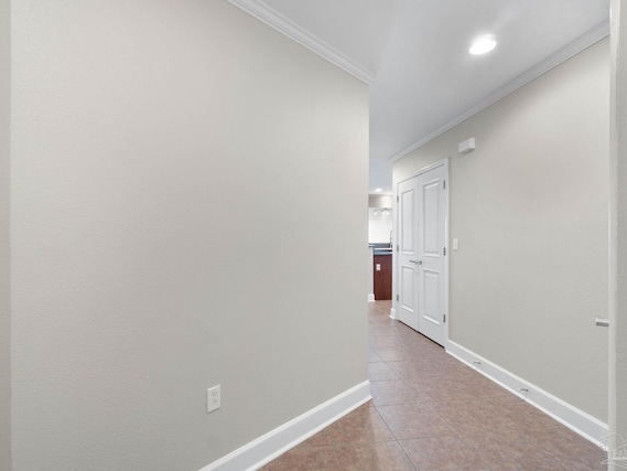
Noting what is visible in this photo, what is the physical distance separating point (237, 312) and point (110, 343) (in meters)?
0.54

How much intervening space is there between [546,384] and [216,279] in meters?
2.40

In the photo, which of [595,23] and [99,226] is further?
[595,23]

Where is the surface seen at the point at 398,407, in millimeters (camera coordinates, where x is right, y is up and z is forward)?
(620, -1261, 2076)

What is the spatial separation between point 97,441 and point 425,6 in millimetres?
2539

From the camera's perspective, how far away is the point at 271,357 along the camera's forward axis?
159cm

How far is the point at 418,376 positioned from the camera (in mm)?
2562

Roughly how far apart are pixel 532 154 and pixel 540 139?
4.5 inches

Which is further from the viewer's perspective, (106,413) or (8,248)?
(106,413)

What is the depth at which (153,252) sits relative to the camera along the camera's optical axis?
1.16 m

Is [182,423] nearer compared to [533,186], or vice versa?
[182,423]

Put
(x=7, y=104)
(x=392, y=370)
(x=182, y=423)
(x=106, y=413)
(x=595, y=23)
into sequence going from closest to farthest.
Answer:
(x=7, y=104) < (x=106, y=413) < (x=182, y=423) < (x=595, y=23) < (x=392, y=370)

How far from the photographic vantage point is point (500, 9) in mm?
1576

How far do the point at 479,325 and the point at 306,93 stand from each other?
2.55 m

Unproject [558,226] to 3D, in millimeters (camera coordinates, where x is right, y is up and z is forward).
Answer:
(1699, 62, 1993)

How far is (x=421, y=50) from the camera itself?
193 cm

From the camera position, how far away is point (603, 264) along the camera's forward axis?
1.73 meters

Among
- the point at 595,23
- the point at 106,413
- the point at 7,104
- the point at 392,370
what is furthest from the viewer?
the point at 392,370

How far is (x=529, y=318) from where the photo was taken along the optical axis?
219cm

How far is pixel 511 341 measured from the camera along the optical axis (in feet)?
7.66

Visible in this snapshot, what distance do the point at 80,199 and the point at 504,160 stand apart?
9.56ft

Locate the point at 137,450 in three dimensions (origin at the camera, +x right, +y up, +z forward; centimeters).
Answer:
(-72, -87, 112)

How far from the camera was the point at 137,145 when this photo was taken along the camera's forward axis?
3.68 feet
